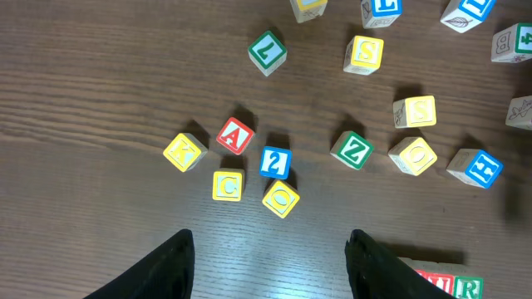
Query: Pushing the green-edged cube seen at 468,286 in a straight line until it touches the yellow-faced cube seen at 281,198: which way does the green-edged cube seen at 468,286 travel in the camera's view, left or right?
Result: left
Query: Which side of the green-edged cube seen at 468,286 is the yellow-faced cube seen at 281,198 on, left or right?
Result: left
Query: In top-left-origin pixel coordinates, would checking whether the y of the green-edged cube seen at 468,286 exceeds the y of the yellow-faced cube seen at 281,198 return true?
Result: yes
